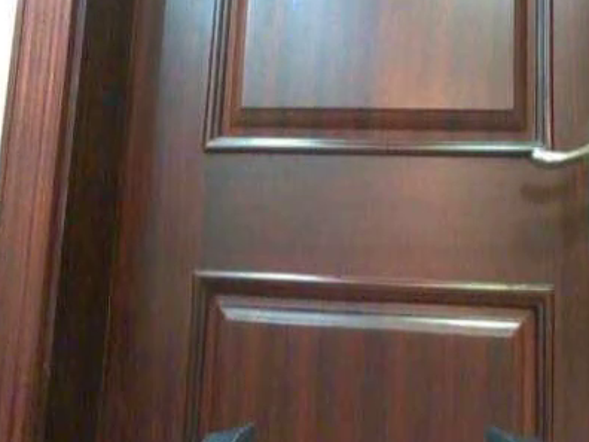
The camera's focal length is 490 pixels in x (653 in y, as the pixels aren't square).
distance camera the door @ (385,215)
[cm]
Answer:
About 58.6 cm.
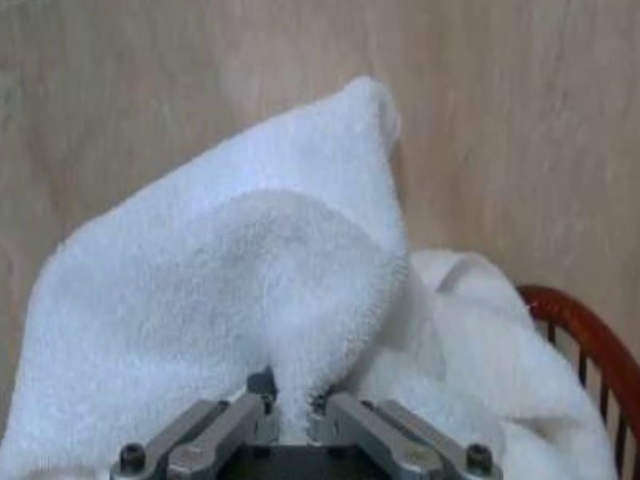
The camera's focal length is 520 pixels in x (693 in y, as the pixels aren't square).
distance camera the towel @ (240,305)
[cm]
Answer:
About 19.7 cm.
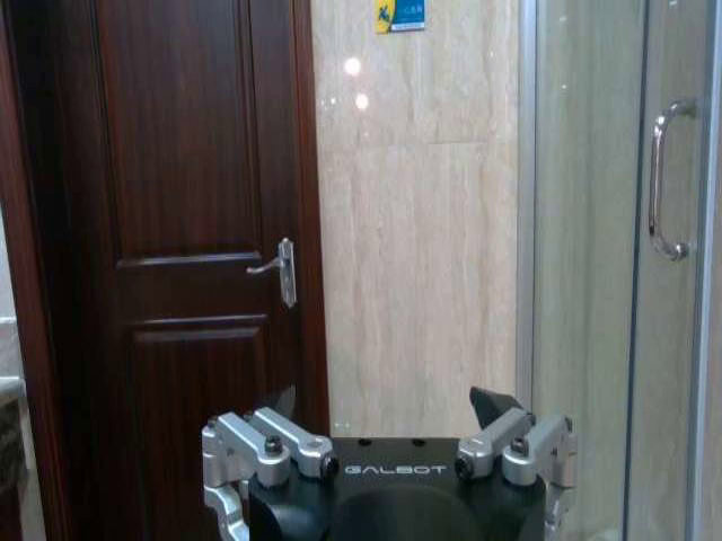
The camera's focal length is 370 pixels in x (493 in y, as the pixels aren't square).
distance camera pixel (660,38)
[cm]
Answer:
About 50.4 cm.
